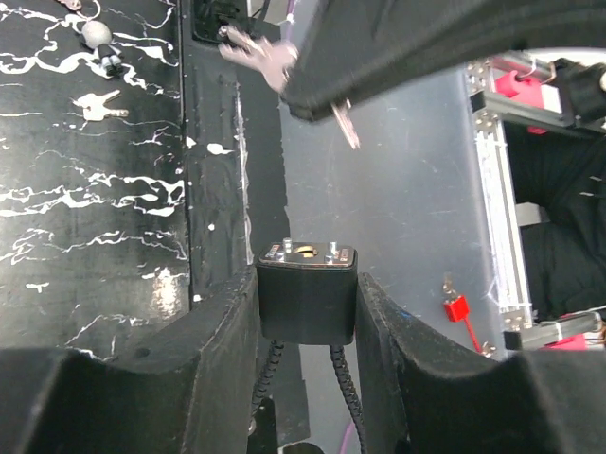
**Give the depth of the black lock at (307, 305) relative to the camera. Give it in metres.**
0.133 m.

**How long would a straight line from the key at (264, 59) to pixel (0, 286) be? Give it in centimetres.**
Around 33.4 cm, point to point.

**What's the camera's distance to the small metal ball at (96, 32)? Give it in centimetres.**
About 41.0 cm from the camera.

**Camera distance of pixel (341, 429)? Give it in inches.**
About 19.0 in from the camera.

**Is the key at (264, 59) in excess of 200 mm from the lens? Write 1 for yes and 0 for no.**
0

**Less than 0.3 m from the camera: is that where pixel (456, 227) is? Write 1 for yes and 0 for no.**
0

